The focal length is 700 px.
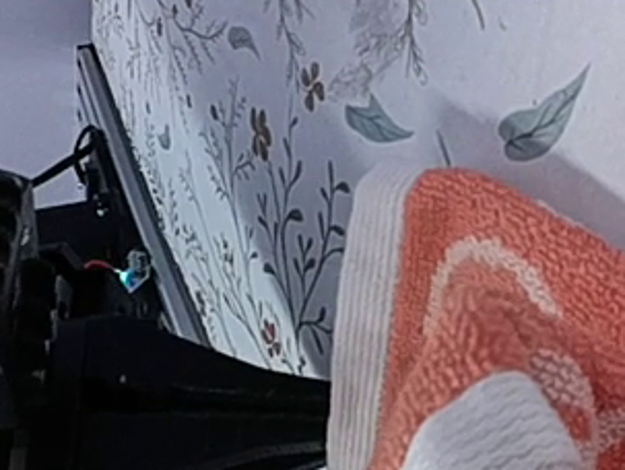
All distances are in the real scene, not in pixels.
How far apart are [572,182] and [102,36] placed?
1.520 ft

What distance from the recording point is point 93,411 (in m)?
0.17

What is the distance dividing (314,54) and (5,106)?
525mm

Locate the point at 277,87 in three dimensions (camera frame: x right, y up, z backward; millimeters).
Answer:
(-12, 49, -229)

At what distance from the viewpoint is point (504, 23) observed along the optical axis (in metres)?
0.13

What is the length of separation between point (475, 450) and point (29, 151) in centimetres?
67.7

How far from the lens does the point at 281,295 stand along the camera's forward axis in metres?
0.25

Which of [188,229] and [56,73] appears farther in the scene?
[56,73]

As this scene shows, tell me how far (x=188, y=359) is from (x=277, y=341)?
0.285ft

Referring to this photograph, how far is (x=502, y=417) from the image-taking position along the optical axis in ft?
0.26

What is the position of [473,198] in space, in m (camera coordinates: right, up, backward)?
(0.029, 0.007, -0.126)

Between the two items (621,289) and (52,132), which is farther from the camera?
(52,132)

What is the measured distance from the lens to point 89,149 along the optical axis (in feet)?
1.69

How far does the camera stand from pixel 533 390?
80mm

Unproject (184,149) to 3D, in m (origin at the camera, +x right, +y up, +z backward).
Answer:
(-0.062, 0.042, -0.339)

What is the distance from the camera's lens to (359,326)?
0.499 ft

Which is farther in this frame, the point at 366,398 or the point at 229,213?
the point at 229,213

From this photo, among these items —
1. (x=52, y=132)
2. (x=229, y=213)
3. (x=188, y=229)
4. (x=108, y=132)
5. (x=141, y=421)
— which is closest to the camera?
(x=141, y=421)

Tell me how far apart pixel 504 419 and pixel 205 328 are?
0.28 meters

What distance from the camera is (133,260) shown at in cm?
43.4

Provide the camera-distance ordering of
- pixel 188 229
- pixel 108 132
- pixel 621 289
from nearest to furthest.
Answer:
pixel 621 289 < pixel 188 229 < pixel 108 132

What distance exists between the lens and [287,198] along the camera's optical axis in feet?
0.77

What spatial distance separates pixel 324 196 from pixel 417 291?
0.08 meters
